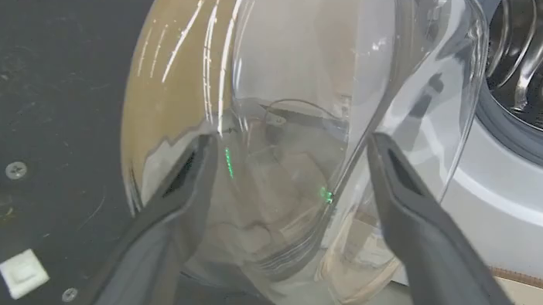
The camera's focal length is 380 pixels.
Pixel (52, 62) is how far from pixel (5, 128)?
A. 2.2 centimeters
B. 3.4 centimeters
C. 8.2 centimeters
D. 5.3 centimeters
B
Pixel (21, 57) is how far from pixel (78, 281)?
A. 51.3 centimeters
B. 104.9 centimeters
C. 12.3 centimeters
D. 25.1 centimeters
C
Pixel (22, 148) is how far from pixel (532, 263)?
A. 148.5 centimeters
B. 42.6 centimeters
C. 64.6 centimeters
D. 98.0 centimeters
C
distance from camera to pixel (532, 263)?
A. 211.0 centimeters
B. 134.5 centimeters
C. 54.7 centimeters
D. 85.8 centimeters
C
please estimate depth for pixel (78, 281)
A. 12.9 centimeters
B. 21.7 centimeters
B
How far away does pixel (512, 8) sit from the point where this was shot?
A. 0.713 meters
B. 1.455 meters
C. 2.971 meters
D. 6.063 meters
A
